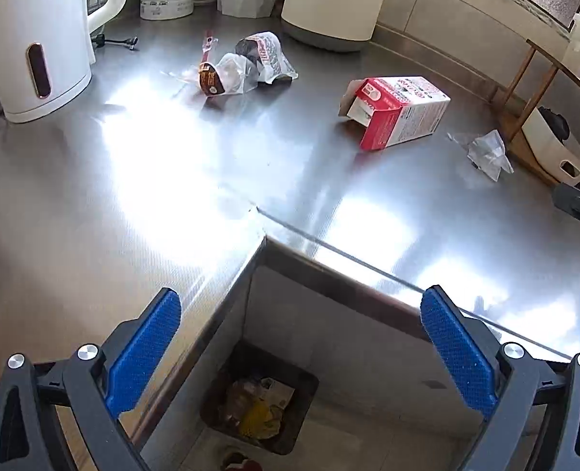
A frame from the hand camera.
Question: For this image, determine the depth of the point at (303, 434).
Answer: Maybe 77.9cm.

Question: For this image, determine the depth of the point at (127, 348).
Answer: Maybe 7.7cm.

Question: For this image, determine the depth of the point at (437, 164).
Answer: Maybe 31.9cm.

